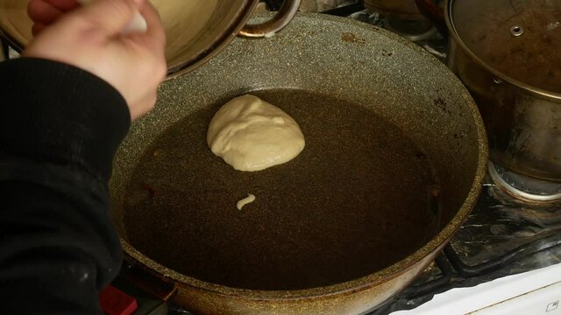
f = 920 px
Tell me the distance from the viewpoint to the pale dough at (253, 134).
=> 67.0 centimeters
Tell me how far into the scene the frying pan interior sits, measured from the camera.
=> 64.3 centimeters
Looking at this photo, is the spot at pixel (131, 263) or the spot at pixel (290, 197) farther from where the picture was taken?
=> the spot at pixel (290, 197)
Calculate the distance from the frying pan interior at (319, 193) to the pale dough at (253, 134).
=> 6.9 centimeters
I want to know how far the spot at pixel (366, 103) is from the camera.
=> 70.4 centimeters
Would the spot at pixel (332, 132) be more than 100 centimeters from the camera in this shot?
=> no
